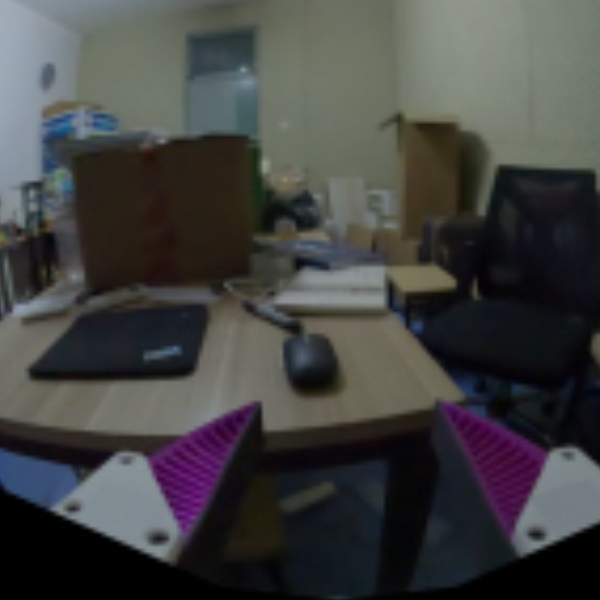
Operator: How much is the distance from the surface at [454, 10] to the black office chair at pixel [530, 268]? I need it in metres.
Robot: Roughly 2.08 m.
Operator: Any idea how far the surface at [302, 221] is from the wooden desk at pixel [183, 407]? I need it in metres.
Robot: Roughly 1.10 m.
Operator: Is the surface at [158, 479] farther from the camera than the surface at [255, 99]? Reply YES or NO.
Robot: NO.
